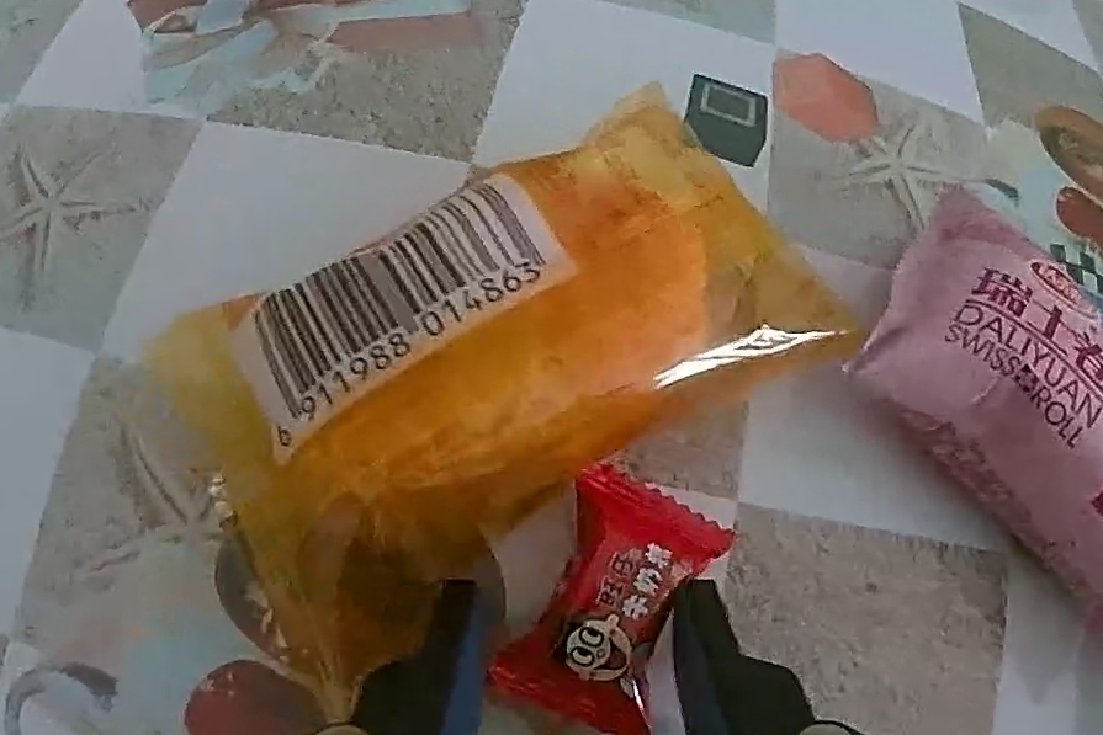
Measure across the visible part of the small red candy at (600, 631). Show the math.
Actual size ≈ 4.2 cm
Edge pixels: (566, 715), (658, 490)
Size in the image = sqrt((658 - 566)^2 + (715 - 490)^2) = 243 px
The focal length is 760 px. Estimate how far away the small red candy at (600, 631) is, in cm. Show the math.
Depth = focal length * actual size / size in the image = 760 * 4.2 / 243 = 13.1 cm
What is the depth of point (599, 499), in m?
0.128
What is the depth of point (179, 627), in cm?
12.2
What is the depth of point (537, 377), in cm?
10.4
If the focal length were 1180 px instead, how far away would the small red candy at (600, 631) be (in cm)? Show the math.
Depth = focal length * actual size / size in the image = 1180 * 4.2 / 243 = 20.4 cm
